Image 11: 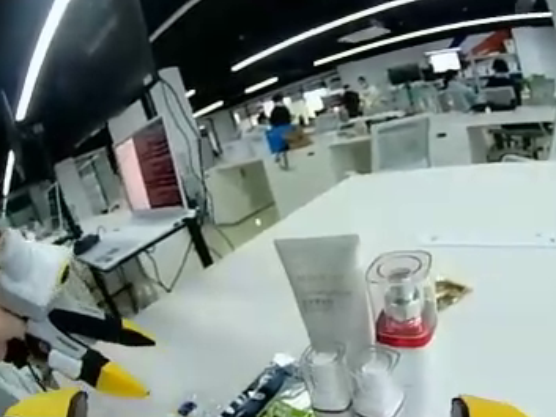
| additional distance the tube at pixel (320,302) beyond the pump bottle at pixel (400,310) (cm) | 3.6 |
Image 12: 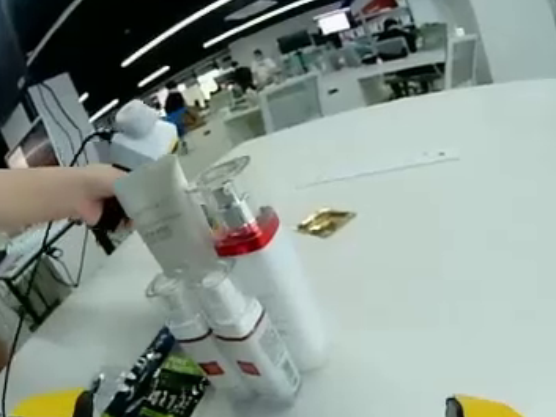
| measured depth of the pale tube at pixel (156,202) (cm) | 20.7 |
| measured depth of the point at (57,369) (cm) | 35.5 |
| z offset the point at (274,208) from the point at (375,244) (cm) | 20.3 |
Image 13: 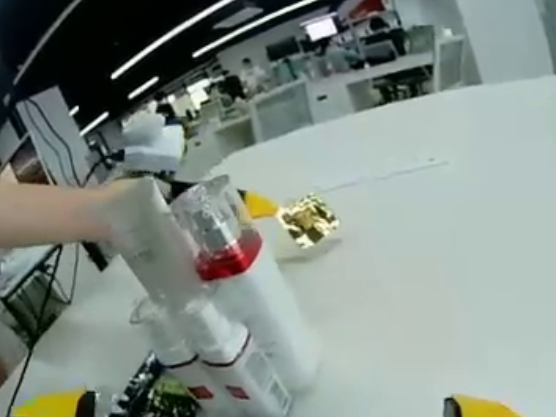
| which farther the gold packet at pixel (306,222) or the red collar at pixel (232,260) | gold packet |
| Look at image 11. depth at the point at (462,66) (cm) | 423.5 |
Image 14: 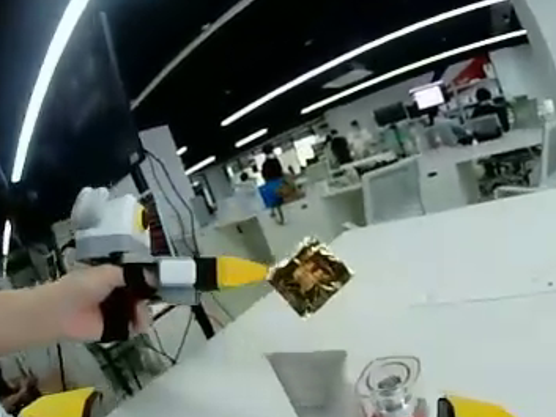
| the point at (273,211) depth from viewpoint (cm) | 313.8 |
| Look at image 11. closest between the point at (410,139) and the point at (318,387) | point at (318,387) |
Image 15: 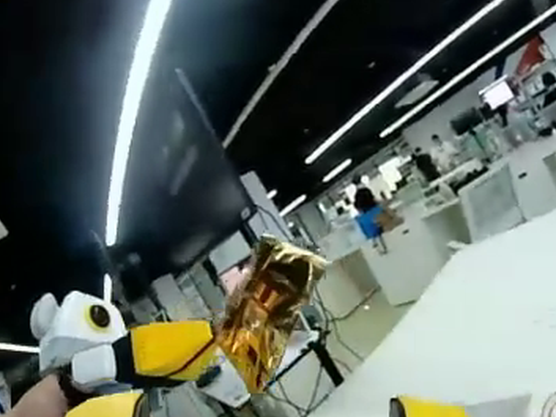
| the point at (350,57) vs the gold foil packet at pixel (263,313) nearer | gold foil packet at pixel (263,313) |
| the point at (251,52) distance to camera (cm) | 296.5 |
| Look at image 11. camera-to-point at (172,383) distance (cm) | 37.8 |
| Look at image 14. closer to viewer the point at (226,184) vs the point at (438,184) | point at (438,184) |
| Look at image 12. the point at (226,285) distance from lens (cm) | 17.9 |
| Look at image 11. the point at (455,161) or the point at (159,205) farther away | point at (455,161) |
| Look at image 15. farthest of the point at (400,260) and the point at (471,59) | point at (471,59) |
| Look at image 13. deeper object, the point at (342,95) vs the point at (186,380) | point at (342,95) |
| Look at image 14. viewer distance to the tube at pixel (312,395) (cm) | 19.9 |
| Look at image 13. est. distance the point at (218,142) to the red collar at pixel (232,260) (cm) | 266.5 |
